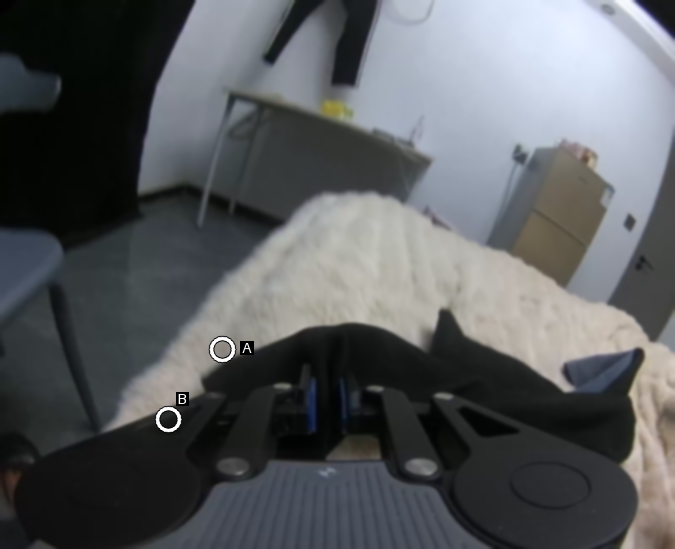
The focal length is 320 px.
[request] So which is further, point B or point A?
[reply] point A
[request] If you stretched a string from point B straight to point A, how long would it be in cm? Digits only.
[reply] 16.0
